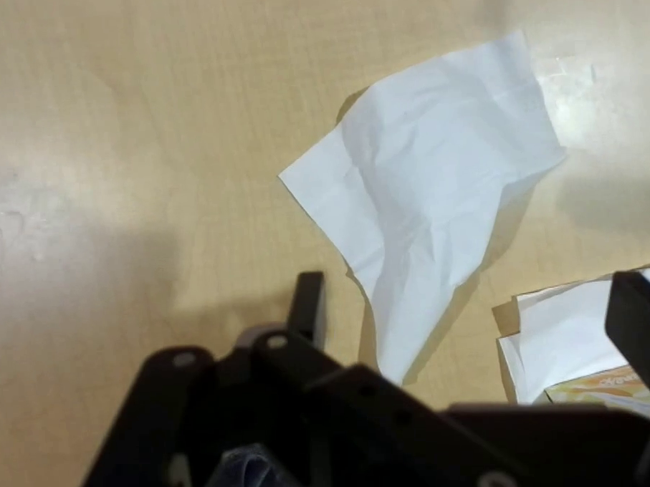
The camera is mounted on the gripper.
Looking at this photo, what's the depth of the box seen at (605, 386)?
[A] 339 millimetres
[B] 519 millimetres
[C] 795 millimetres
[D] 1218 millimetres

[A] 339 millimetres

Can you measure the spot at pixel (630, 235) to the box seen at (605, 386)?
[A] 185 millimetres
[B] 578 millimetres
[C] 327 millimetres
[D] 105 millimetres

[D] 105 millimetres

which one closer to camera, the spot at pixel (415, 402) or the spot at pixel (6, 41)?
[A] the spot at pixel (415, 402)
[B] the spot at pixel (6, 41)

[A] the spot at pixel (415, 402)

